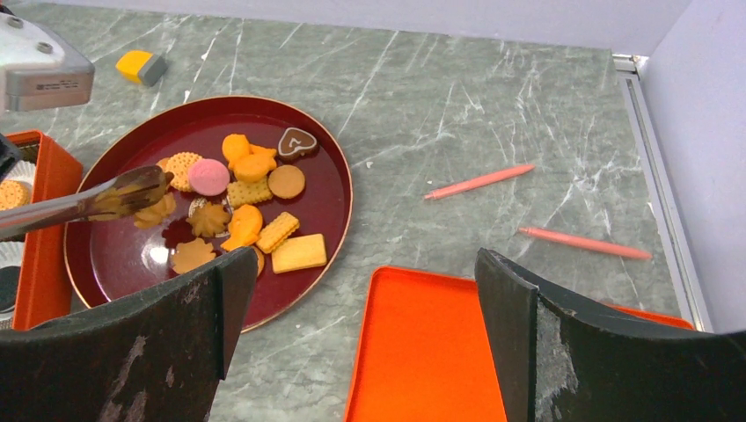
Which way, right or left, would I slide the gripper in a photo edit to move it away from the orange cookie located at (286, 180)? Right
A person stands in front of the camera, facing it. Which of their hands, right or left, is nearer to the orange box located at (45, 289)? Right
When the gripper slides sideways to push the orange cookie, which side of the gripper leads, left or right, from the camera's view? Left
